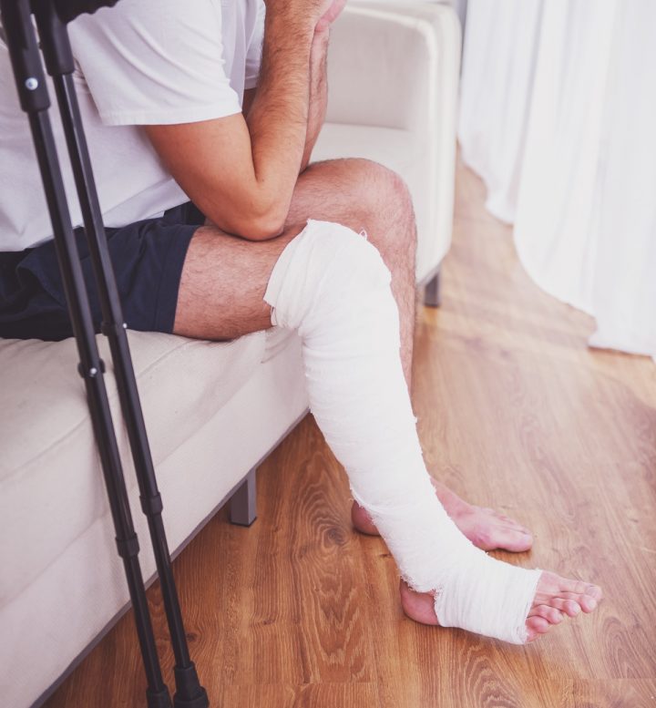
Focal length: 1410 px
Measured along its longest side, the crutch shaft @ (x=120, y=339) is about 2.6 feet.
